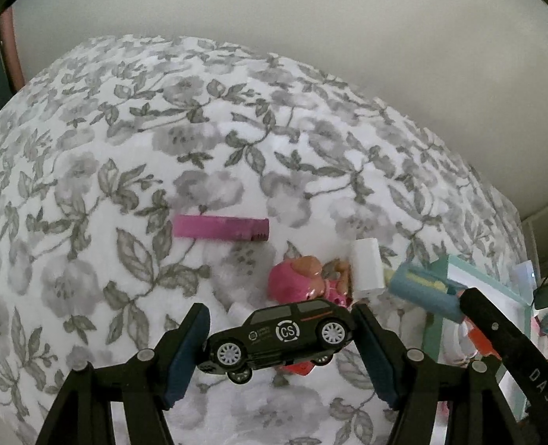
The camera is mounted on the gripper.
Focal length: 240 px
1. depth of the pink bar at 219,227
Give it in millimeters. Just the number.
196
2. If you stretched a string from the black toy car at 279,334 straight to the spot at 274,328, how long would it be, in millimeters? Just the number.
4
3. What's the camera's distance to the floral bedspread at 121,171, in millimeters? Just the number.
209
4. Which of the two, the black toy car at 279,334 or the spot at 392,376, is further from the camera?
black toy car at 279,334
